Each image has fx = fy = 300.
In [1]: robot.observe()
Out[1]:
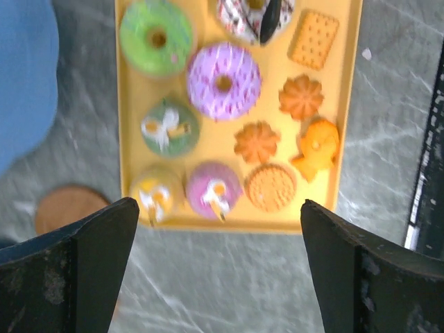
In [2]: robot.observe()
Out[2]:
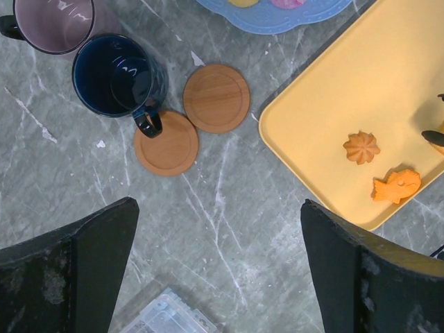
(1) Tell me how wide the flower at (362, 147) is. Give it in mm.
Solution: 40 mm
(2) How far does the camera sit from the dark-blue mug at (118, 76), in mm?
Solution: 398 mm
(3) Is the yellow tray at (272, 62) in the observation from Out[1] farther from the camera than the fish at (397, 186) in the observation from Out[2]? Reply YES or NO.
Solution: NO
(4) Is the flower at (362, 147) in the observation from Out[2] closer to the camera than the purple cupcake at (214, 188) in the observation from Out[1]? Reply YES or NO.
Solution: NO
